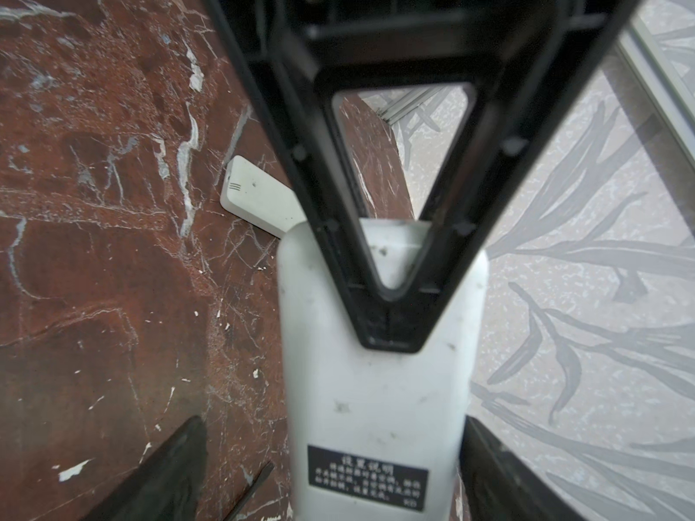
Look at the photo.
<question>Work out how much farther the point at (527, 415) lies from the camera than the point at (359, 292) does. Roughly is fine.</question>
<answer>43 cm</answer>
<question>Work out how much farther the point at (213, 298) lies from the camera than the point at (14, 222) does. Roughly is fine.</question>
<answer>8 cm</answer>
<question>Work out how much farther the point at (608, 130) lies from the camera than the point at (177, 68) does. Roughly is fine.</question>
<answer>24 cm</answer>
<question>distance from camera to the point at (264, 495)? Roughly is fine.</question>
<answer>21 cm</answer>
